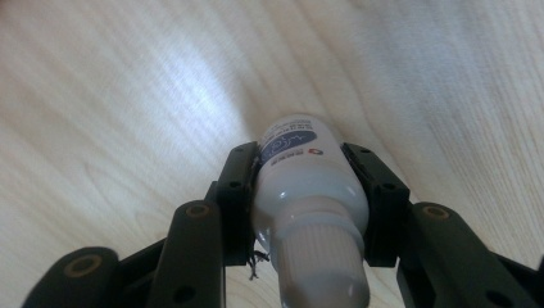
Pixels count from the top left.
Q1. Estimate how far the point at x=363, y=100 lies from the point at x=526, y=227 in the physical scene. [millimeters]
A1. I get 109 millimeters.

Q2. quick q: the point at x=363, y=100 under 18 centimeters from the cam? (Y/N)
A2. Y

